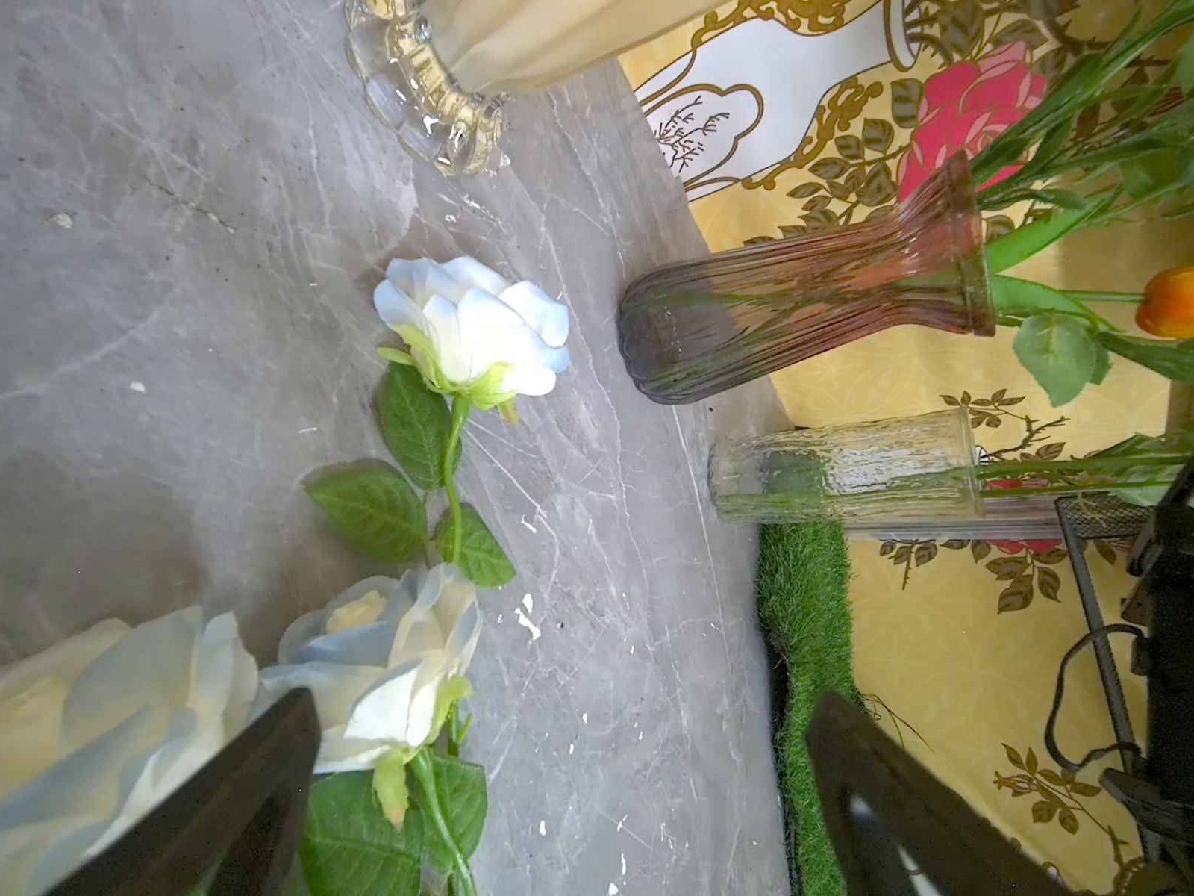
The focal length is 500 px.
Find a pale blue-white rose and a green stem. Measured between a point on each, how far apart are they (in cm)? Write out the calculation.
Pale blue-white rose: at (479, 328), depth ≈ 20.5 cm
Green stem: at (434, 810), depth ≈ 18.9 cm
Offset in the image plane ≈ 17.5 cm
Depth offset = 20.5 - 18.9 = 1.6 cm
Distance = sqrt(offset in the image plane^2 + depth offset^2) = sqrt(17.5^2 + 1.6^2) = 17.6 cm
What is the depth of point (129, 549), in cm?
15.5
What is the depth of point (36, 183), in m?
0.150
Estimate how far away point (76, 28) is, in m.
0.162
